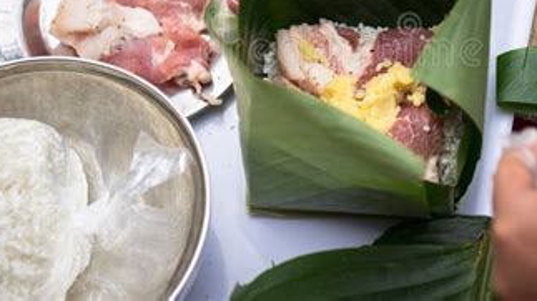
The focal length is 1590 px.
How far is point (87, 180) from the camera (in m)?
1.028
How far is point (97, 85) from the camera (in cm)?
102.7
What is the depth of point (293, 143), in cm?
97.1
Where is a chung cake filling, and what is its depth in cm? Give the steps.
Position in the image: (368, 83)
Opposite edges: (280, 30), (458, 140)
Size in the image = sqrt((458 - 280)^2 + (140 - 30)^2) = 209 px
Actual size ≈ 13.7 cm
Depth = focal length * actual size / size in the image = 1590 * 13.7 / 209 = 104.2 cm
